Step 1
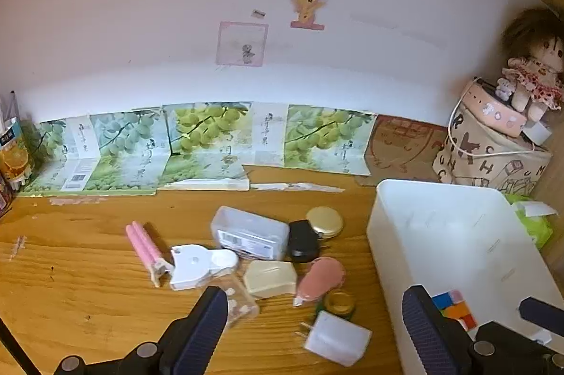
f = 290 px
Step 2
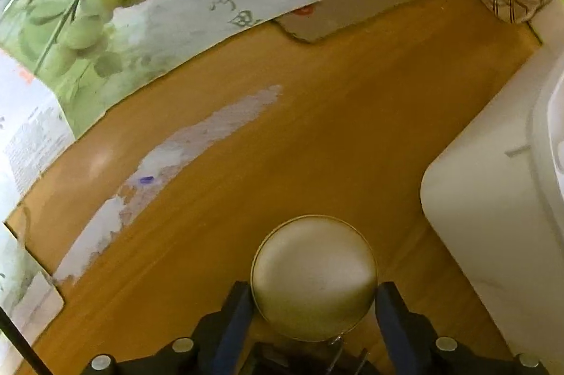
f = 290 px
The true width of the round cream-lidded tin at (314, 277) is 2 in.
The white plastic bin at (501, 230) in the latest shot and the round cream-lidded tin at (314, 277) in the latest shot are 3 in apart.
